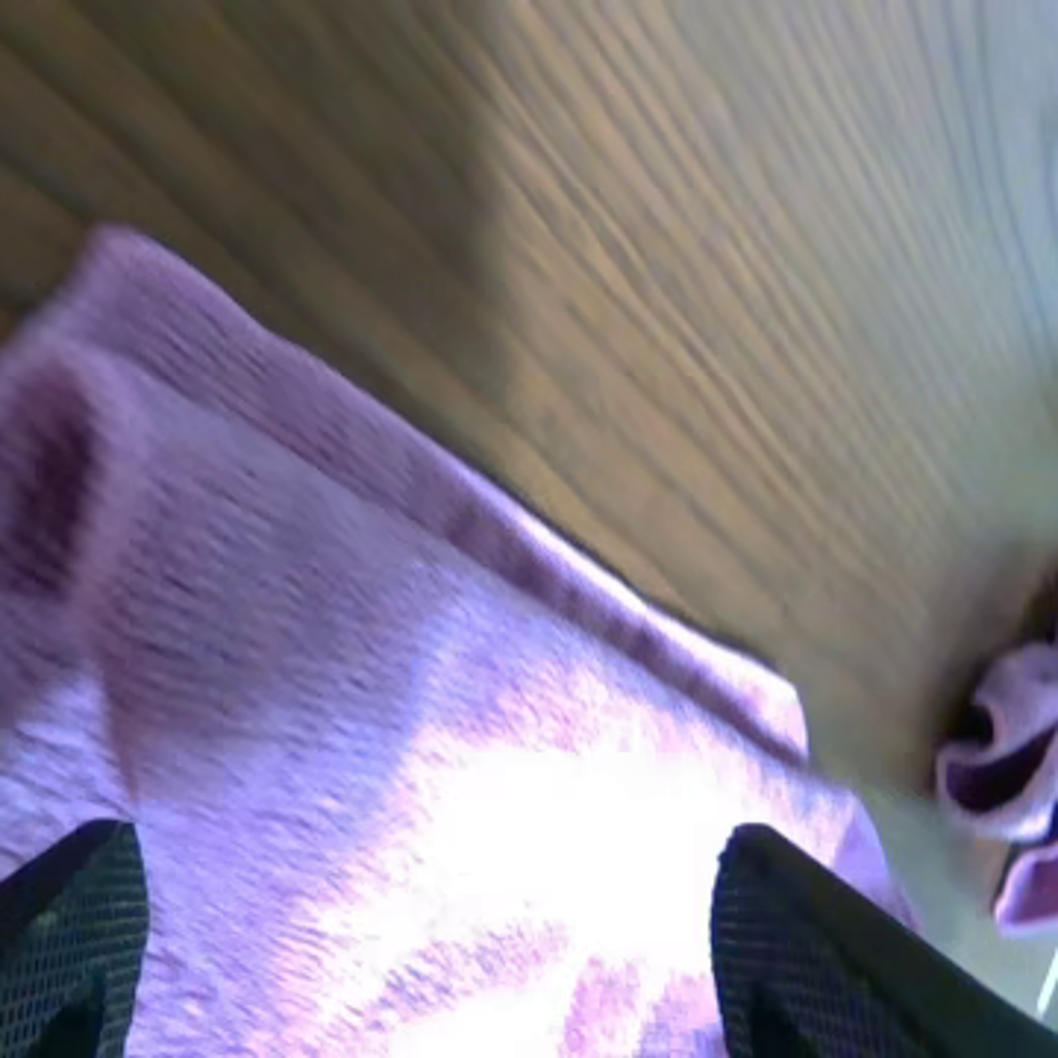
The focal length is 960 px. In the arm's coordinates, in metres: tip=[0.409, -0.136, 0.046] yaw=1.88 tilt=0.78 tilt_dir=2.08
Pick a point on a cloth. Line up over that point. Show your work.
Cloth: pixel (192, 615)
Where the gripper would land: (162, 699)
Error right in the picture ≈ 0.006 m
Error up in the picture ≈ 0.011 m
Picture right, in the arm's axes = (cos(yaw), sin(yaw)) = (cos(1.88), sin(1.88)) = (-0.304, 0.953)
Picture up, in the arm's axes = (-sin(yaw), cos(yaw)) = (-0.953, -0.304)
Move = error right × picture right + error up × picture up = 0.006 × (-0.304, 0.953) + 0.011 × (-0.953, -0.304) = (-0.012, 0.002) m
New position = tip + move = (0.409, -0.136) + (-0.012, 0.002) = (0.397, -0.134) m
Distance to move = √((-0.012)² + 0.002²) = 0.012 m
Already lined up (within 0.02 m)? 0.012 < 0.02, so yes
